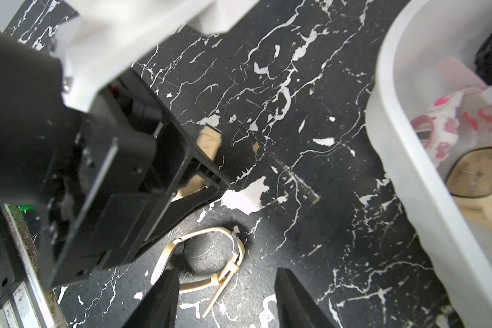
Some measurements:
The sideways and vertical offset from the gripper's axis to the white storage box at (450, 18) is 0.119 m to the right and 0.102 m up.
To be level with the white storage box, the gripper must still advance 0.071 m.
